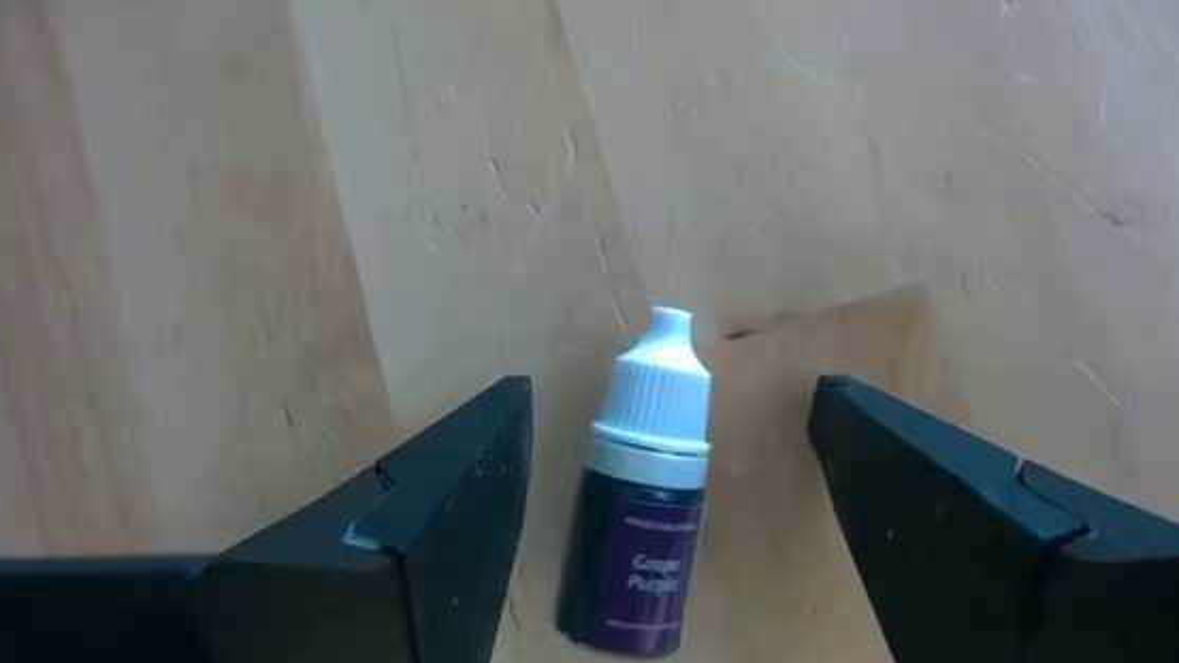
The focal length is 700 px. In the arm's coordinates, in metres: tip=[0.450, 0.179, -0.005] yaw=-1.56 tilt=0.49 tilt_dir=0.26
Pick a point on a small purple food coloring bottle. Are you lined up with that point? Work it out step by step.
Small purple food coloring bottle: pixel (634, 523)
Spot straight below the gripper: (693, 415)
Gap right in the picture ≈ -0.007 m
Gap up in the picture ≈ -0.013 m
Picture right, in the arm's axes = (cos(yaw), sin(yaw)) = (cos(-1.56), sin(-1.56)) = (0.011, -1.000)
Picture up, in the arm's axes = (-sin(yaw), cos(yaw)) = (1.000, 0.011)
Move = gap right × picture right + gap up × picture up = -0.007 × (0.011, -1.000) + (-0.013) × (1.000, 0.011) = (-0.013, 0.007) m
Target = tip + move = (0.450, 0.179) + (-0.013, 0.007) = (0.437, 0.186) m
Length of the move = √((-0.013)² + 0.007²) = 0.015 m
Lined up (within 0.02 m)? 0.015 < 0.02, so yes
